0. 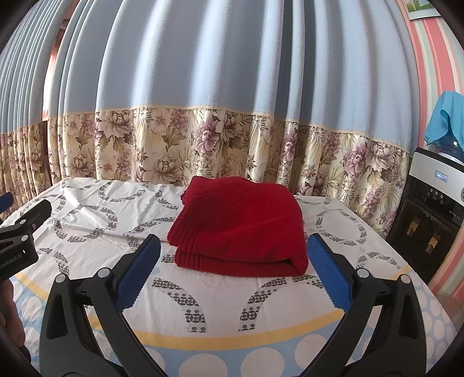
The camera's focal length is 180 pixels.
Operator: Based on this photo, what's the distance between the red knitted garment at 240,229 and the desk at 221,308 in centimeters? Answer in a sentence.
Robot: distance from the red knitted garment at 240,229 to the desk at 221,308 is roughly 11.2 centimeters
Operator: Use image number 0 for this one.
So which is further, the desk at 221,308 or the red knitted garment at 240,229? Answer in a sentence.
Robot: Of the desk at 221,308 and the red knitted garment at 240,229, the one sitting further away is the red knitted garment.
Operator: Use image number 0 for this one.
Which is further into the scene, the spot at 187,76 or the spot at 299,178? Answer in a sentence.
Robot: Out of the spot at 187,76 and the spot at 299,178, the one further from the camera is the spot at 299,178.
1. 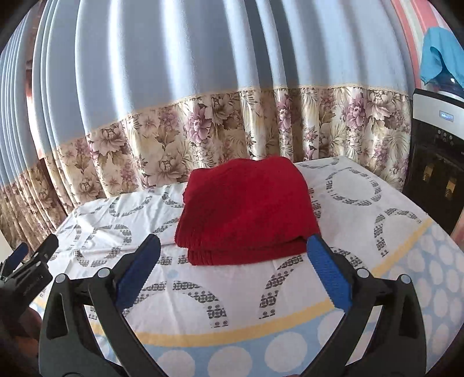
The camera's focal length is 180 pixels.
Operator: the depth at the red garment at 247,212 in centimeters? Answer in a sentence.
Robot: Measured from the camera, the red garment at 247,212 is 24.8 centimeters away.
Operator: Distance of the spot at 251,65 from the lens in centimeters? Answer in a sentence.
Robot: The range from the camera to the spot at 251,65 is 48.9 centimeters.
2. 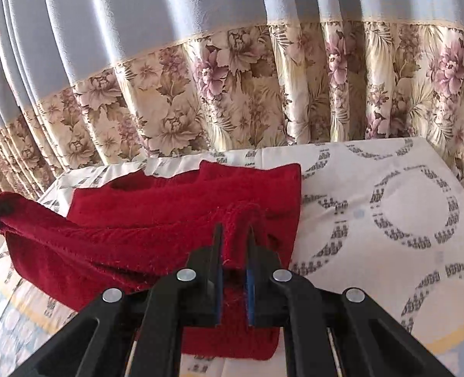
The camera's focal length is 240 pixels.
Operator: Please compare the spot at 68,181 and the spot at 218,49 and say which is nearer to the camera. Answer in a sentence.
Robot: From the camera's viewpoint, the closer of the spot at 68,181 and the spot at 218,49 is the spot at 218,49.
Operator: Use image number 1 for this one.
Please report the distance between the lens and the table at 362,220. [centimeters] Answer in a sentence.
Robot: From where the picture was taken, the table at 362,220 is about 26.8 centimeters away.
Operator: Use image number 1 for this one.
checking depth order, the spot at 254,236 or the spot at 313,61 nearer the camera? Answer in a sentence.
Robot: Between the spot at 313,61 and the spot at 254,236, the nearer to the camera turns out to be the spot at 254,236.
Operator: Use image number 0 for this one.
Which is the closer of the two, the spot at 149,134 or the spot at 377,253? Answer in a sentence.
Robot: Between the spot at 149,134 and the spot at 377,253, the one that comes first in depth is the spot at 377,253.
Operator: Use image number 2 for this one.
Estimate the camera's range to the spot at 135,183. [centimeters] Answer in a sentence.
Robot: The spot at 135,183 is at a depth of 45.7 centimeters.
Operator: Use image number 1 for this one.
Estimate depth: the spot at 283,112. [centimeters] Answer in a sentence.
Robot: Judging by eye, the spot at 283,112 is 56.7 centimeters from the camera.
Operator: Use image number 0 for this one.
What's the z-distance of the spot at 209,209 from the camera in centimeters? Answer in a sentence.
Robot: The spot at 209,209 is at a depth of 26.7 centimeters.
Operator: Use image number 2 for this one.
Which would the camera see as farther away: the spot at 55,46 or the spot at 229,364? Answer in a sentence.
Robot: Between the spot at 55,46 and the spot at 229,364, the one lying at greater depth is the spot at 55,46.
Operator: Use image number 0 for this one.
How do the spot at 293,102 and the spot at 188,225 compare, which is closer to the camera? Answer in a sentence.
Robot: When the spot at 293,102 and the spot at 188,225 are compared by distance to the camera, the closer is the spot at 188,225.
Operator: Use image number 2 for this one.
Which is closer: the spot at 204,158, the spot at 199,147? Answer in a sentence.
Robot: Comparing how far the spot at 204,158 and the spot at 199,147 are from the camera, the nearer is the spot at 204,158.
